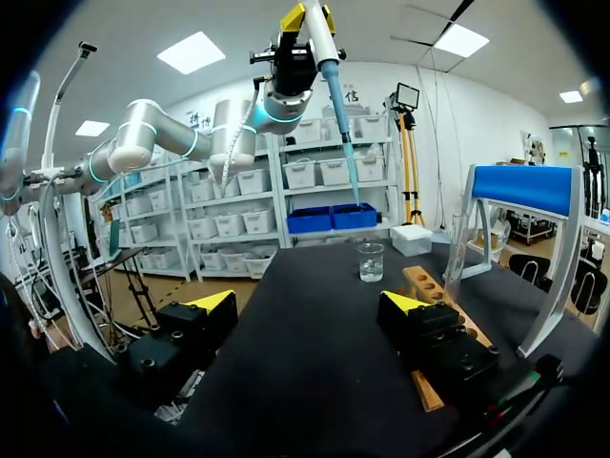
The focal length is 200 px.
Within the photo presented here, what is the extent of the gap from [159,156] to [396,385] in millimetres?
2866

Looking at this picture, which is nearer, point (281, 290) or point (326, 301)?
point (326, 301)

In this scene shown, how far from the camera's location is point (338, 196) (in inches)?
94.82

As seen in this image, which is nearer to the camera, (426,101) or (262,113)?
(262,113)

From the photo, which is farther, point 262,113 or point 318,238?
point 318,238

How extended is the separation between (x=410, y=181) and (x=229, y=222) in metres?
2.120

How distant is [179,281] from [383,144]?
10.042 feet

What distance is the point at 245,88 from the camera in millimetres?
2189

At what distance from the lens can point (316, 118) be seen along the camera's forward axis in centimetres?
171.5

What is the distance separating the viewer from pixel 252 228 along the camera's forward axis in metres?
2.028

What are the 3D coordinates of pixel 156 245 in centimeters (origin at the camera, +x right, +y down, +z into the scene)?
(-207.5, 31.1, 215.1)

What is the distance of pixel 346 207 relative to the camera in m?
2.318

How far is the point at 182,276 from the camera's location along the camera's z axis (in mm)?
2199

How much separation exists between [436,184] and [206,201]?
9.262 ft

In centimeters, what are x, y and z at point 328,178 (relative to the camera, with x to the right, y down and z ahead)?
(17.2, -39.5, 177.7)

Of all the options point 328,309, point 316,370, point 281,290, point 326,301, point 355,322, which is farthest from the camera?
point 281,290

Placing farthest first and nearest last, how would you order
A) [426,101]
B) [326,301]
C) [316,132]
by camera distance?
[426,101] → [316,132] → [326,301]

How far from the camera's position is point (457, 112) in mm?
2010

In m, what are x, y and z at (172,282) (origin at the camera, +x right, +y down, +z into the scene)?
(-1.836, 0.804, 2.150)

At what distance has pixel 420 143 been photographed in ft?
7.103

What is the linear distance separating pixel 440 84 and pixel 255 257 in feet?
11.427

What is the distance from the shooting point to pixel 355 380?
0.203 m

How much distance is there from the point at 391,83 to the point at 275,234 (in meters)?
2.418
